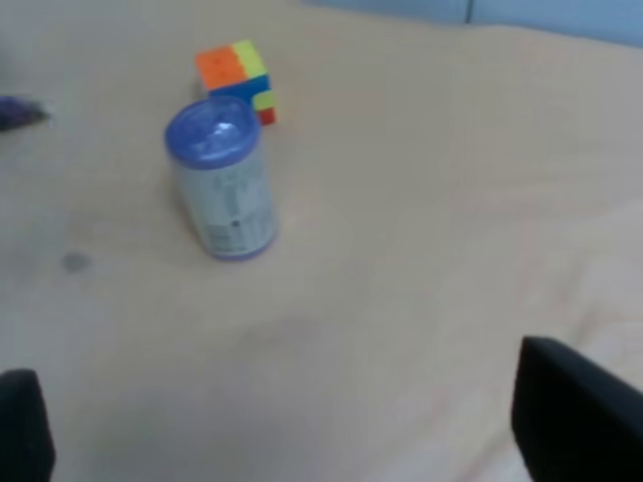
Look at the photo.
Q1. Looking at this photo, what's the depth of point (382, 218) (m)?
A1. about 0.495m

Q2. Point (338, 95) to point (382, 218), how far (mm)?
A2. about 161mm

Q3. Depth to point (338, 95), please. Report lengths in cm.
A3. about 59.3cm

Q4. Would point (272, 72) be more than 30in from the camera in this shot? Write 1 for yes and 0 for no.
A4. 0

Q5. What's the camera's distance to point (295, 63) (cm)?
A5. about 62.8cm

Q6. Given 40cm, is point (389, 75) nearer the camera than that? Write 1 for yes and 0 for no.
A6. 0

